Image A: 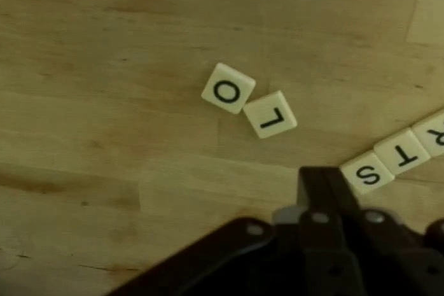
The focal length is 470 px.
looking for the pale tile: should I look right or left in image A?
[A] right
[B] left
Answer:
A
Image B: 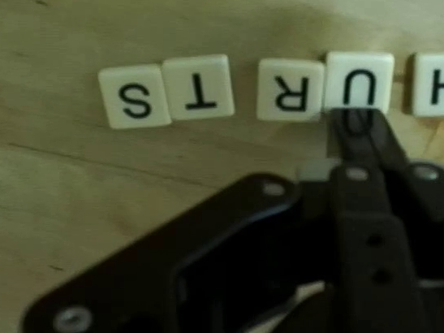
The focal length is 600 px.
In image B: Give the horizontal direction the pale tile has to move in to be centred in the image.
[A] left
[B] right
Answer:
B
